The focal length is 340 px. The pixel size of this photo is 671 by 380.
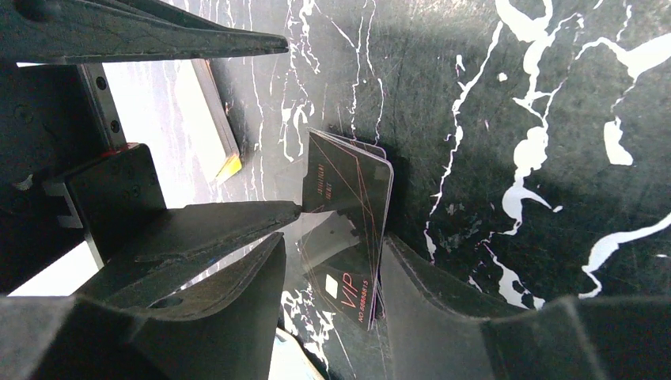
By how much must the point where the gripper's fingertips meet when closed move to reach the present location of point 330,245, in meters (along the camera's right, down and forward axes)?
(-0.001, 0.007, 0.023)

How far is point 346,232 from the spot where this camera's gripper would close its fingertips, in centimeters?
1.2

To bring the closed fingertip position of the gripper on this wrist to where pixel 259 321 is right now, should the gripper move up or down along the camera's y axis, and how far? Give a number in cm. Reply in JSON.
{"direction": "down", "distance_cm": 1.8}

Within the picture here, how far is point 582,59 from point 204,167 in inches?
9.99

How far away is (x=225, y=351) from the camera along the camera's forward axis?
7.0 centimetres

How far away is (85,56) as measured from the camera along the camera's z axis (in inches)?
4.14

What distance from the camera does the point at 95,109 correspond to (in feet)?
0.50

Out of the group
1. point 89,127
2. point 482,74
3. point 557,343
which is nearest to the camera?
point 557,343

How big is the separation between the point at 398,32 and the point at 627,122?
7.4cm

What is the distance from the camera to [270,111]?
7.96 inches

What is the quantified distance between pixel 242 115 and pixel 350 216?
0.12 metres

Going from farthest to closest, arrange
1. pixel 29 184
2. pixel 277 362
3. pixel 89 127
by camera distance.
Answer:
1. pixel 277 362
2. pixel 89 127
3. pixel 29 184

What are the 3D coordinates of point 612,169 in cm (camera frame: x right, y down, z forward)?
(6.8, -0.6, 8.4)

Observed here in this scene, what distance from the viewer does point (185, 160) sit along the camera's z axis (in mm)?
355

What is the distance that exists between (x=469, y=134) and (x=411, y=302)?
0.187 ft

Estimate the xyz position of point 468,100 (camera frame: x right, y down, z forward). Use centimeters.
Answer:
(4.2, -2.9, 10.8)

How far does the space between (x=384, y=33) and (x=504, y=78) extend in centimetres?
4.9

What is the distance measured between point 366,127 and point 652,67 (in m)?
0.09

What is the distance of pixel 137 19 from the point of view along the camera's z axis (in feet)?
0.36

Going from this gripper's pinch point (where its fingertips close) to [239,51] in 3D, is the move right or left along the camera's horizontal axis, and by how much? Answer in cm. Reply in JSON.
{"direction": "left", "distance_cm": 3.5}

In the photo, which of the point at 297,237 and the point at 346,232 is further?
the point at 297,237

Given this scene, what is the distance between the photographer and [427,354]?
7.2cm

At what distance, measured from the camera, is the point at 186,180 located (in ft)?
1.22

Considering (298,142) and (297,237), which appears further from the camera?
(297,237)

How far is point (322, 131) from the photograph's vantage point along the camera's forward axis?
6.64 inches

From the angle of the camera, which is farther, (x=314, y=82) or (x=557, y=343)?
(x=314, y=82)

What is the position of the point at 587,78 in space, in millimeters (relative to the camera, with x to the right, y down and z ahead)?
(62, -28, 84)
